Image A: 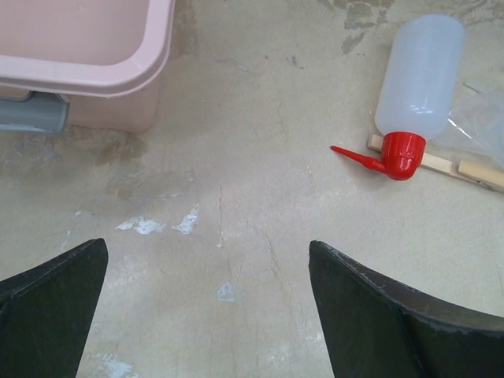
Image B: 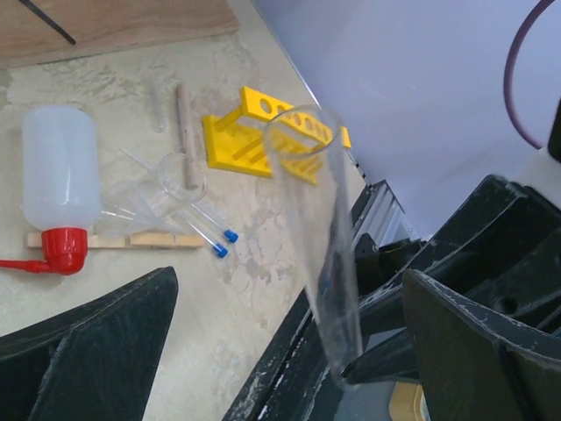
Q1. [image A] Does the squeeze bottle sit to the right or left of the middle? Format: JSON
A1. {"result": "right"}

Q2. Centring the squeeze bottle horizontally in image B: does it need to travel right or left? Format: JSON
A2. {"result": "right"}

